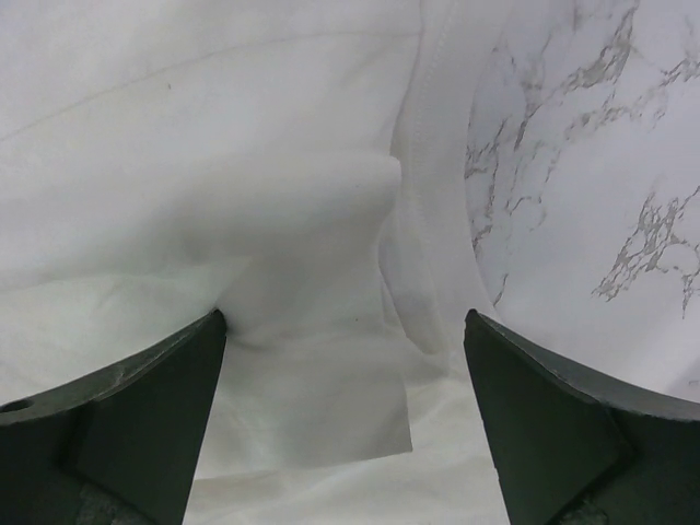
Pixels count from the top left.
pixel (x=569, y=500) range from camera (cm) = 8.0
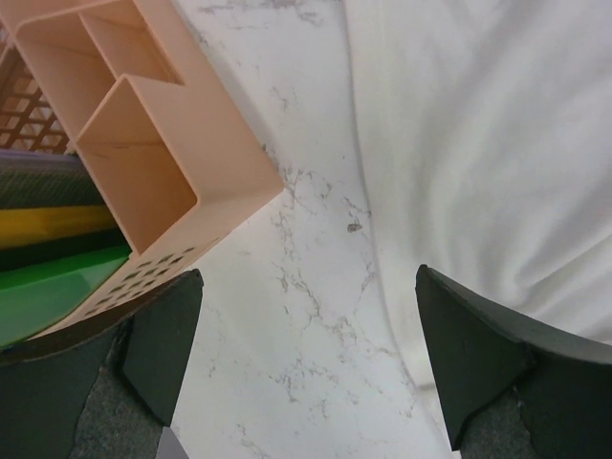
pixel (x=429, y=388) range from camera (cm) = 25.1
